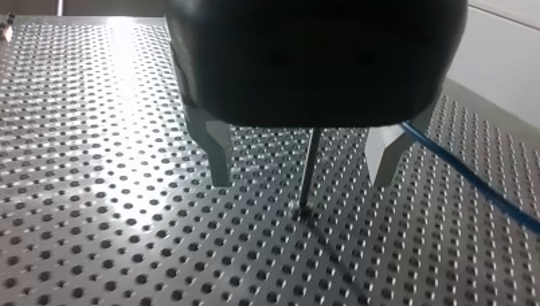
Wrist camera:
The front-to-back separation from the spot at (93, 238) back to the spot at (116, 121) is 5.7 inches.
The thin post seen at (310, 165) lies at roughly 12.9 inches from the camera.
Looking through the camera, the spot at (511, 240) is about 14.0 inches away.
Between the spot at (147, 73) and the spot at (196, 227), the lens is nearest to the spot at (196, 227).
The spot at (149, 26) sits 29.3 inches from the camera.
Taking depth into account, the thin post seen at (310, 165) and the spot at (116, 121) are 9.4 inches apart.
